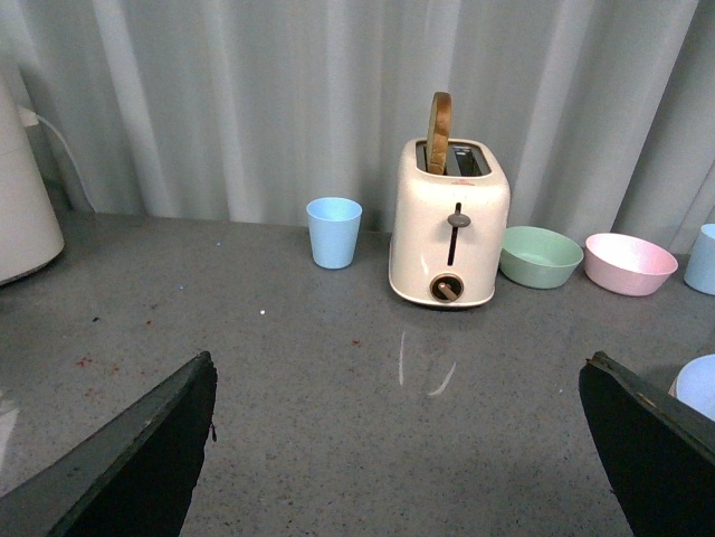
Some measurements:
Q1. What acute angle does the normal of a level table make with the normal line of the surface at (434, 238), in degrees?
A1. 87

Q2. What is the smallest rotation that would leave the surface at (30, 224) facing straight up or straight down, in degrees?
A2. 87

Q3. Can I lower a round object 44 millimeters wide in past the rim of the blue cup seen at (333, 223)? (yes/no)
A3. yes

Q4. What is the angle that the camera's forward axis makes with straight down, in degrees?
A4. 60

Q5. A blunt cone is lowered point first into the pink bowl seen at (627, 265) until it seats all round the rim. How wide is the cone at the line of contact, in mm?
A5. 120

